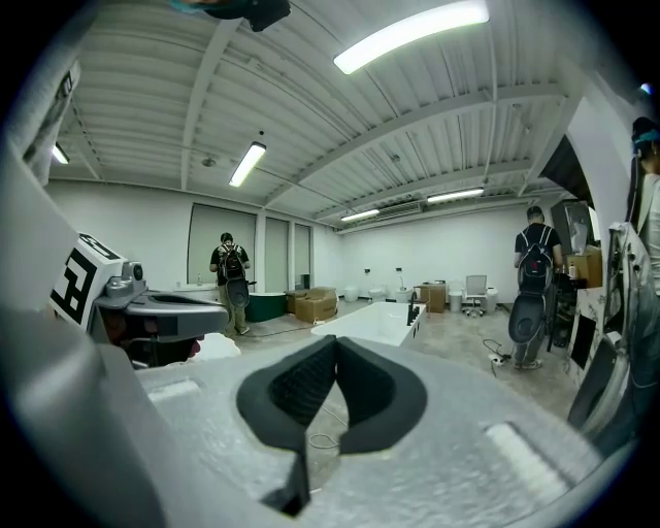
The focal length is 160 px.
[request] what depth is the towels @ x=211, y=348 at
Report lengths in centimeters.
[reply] 47.7 cm
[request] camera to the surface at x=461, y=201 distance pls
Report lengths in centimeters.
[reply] 333.4 cm
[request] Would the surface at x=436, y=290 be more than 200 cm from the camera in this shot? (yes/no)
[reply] yes
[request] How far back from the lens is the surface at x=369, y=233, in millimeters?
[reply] 5438 mm
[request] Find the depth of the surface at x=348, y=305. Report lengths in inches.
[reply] 186.1 in
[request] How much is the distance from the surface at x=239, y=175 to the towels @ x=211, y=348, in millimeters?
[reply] 2493 mm
